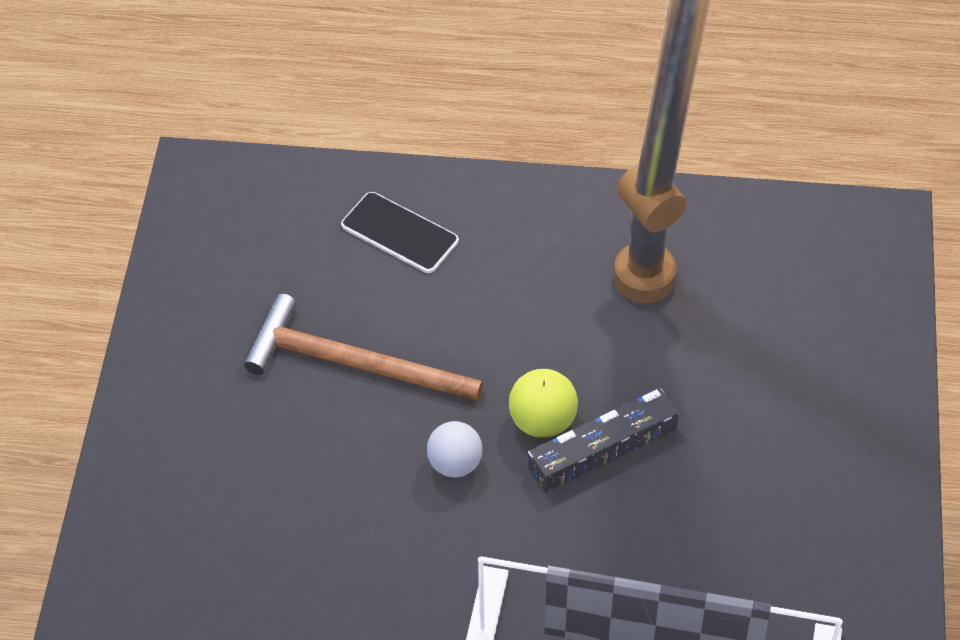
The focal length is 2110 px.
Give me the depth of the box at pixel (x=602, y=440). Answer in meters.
2.53
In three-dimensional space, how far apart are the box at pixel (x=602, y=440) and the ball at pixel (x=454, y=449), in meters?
0.18
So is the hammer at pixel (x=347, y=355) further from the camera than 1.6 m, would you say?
Yes.
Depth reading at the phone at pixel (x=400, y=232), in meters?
2.75
